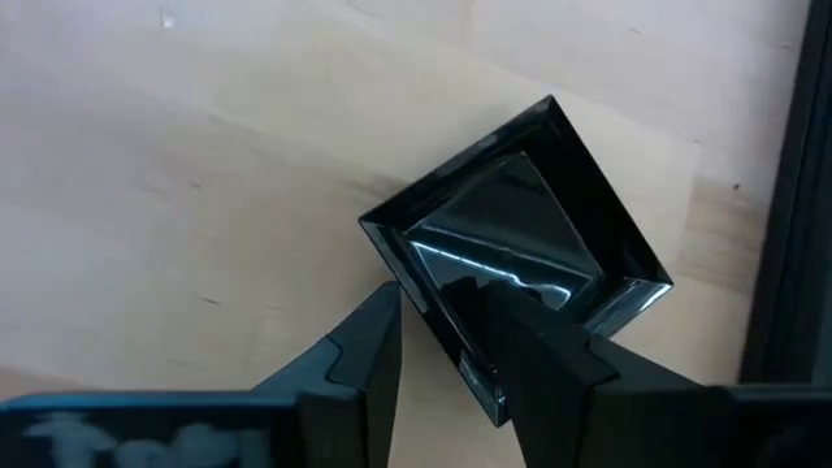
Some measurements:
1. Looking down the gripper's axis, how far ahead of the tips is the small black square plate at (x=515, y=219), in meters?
0.015 meters
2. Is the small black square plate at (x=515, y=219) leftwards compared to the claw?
No
